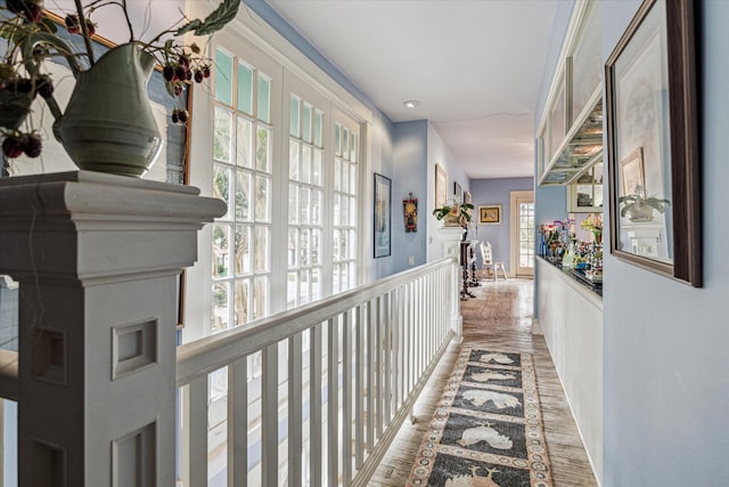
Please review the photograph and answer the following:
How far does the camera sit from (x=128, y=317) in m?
0.50

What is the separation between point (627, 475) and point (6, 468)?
1.83m

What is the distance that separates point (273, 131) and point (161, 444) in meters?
2.28

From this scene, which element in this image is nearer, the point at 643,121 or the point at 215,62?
the point at 643,121

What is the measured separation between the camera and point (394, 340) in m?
1.95

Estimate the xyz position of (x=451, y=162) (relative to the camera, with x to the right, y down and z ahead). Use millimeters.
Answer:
(1486, -1379, 6883)

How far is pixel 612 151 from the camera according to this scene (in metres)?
1.27

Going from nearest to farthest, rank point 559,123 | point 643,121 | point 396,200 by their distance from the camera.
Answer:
point 643,121, point 559,123, point 396,200

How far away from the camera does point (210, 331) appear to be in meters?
2.00

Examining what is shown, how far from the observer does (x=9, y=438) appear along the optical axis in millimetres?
1217

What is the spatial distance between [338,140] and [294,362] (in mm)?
2877

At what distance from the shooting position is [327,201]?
3.32 metres

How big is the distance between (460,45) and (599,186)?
2236 mm

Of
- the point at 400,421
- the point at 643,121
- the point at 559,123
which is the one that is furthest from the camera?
the point at 559,123

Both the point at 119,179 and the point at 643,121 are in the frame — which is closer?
the point at 119,179

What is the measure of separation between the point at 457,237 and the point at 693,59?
3.57 metres

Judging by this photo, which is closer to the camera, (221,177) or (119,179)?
(119,179)

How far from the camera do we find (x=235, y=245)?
7.40ft

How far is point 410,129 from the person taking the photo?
4.78m

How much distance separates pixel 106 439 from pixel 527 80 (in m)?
3.91

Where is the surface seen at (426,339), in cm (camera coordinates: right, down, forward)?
(43, 66, 278)

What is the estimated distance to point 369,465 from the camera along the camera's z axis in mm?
1587

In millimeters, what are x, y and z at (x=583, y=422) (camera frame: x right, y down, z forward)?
(1073, 875, 1975)
